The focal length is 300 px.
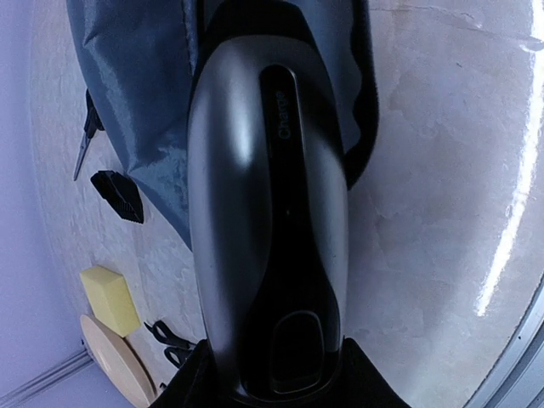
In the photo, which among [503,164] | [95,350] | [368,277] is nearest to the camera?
[503,164]

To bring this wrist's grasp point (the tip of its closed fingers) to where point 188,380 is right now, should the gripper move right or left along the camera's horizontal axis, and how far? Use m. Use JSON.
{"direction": "left", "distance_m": 0.023}

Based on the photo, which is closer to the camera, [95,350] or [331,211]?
[331,211]

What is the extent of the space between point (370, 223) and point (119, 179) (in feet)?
0.65

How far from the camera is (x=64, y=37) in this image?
0.28 m

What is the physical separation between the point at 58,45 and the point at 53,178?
20.9 cm

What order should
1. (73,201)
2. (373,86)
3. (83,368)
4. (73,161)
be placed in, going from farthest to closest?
1. (83,368)
2. (73,201)
3. (73,161)
4. (373,86)

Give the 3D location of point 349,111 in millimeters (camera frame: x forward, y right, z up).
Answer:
(130, 35, 42)

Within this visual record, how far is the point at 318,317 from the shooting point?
0.06m

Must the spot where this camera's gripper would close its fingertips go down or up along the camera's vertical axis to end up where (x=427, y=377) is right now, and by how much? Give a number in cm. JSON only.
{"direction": "down", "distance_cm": 5.1}

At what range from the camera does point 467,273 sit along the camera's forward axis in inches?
4.61

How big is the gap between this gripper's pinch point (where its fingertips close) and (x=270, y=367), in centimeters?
3.4

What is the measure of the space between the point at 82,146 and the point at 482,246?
36.5cm

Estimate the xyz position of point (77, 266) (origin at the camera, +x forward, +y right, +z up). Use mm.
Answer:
(423, -326, -103)

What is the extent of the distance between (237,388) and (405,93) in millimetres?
124

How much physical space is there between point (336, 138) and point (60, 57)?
413 mm

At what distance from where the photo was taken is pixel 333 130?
64 mm

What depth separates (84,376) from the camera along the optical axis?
2.027 ft

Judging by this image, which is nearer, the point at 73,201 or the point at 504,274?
the point at 504,274

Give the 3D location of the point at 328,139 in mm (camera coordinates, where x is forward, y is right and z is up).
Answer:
(62, 12, 14)

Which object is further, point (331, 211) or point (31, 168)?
point (31, 168)

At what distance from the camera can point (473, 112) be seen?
0.10 meters

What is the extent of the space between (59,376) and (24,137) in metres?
0.63

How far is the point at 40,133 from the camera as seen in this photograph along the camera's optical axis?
398 millimetres

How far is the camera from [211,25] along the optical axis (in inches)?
2.44

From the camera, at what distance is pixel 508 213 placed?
0.332 feet

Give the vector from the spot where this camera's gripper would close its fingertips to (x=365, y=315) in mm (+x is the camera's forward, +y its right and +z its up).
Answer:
(59, 50, -11)
